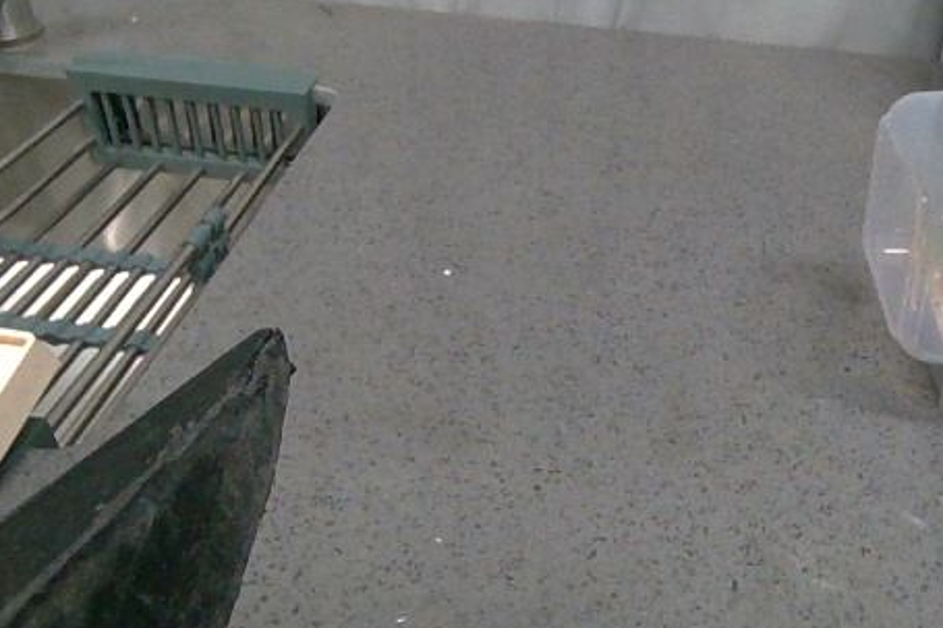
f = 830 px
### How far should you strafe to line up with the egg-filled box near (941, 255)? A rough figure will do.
15 cm right to line up with the egg-filled box.

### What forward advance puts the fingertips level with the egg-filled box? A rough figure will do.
19 cm along the approach axis.

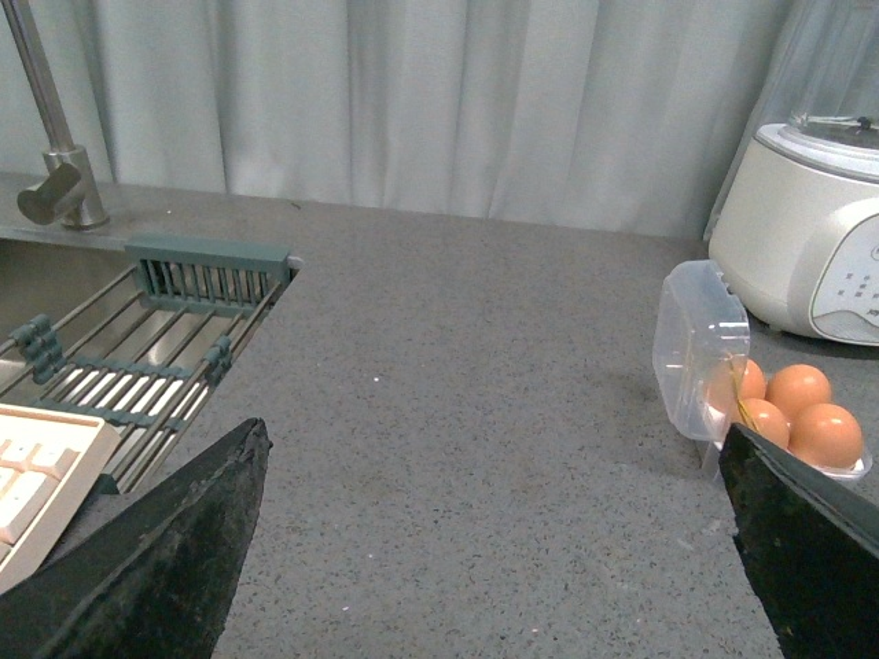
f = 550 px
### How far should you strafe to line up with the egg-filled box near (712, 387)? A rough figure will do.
15 cm right to line up with the egg-filled box near (712, 387).

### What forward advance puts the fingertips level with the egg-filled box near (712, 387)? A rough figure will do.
19 cm along the approach axis.

